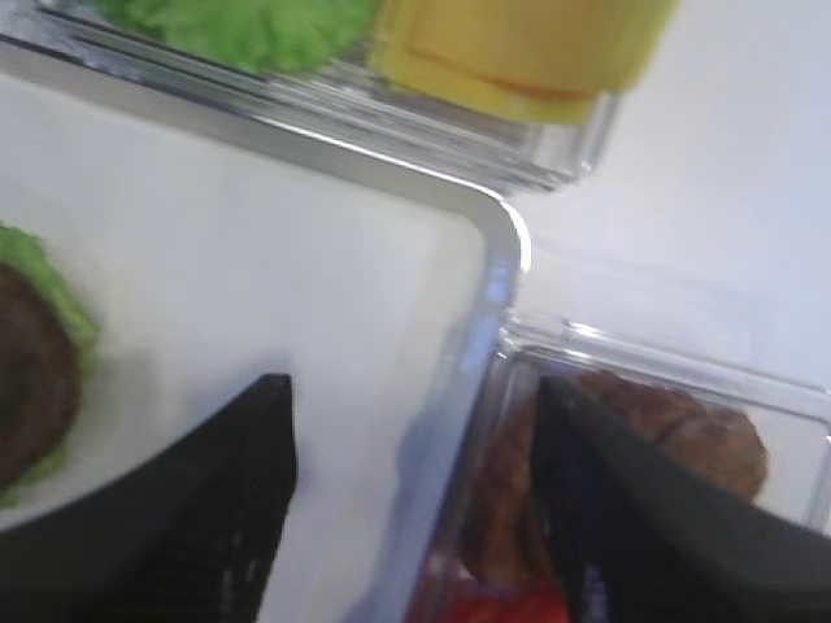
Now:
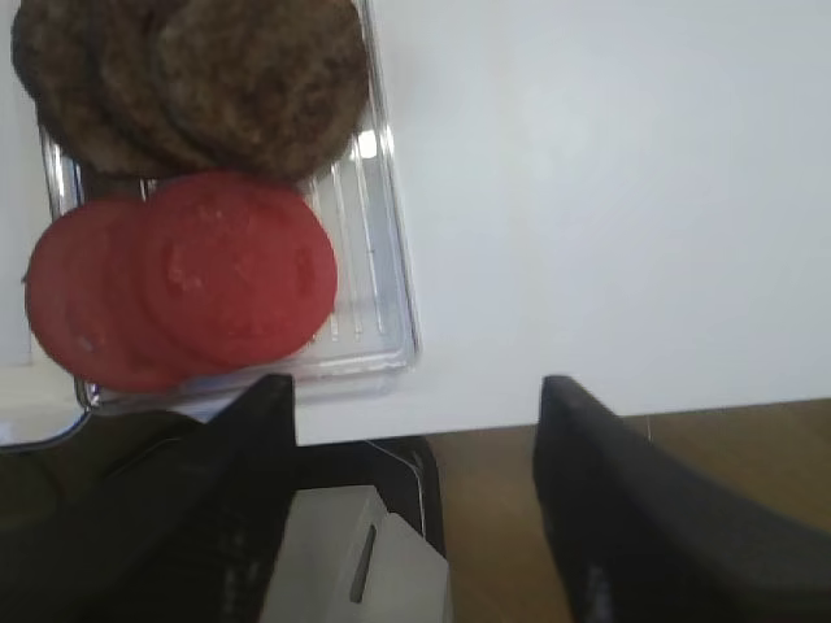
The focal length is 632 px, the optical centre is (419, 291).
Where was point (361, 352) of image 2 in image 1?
out of view
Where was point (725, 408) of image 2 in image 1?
out of view
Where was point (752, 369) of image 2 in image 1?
out of view
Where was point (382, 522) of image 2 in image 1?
out of view
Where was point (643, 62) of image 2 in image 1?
out of view
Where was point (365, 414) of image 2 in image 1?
out of view
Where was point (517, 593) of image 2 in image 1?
out of view
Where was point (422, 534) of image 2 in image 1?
out of view
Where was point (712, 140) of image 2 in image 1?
out of view
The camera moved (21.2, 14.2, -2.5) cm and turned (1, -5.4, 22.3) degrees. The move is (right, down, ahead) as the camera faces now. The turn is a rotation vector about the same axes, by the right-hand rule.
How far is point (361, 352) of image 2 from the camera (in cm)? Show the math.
In image 1: out of view, so can't triangulate
Estimated depth: about 29.3 cm
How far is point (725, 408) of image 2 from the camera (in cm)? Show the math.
In image 1: out of view, so can't triangulate
Estimated depth: about 29.2 cm
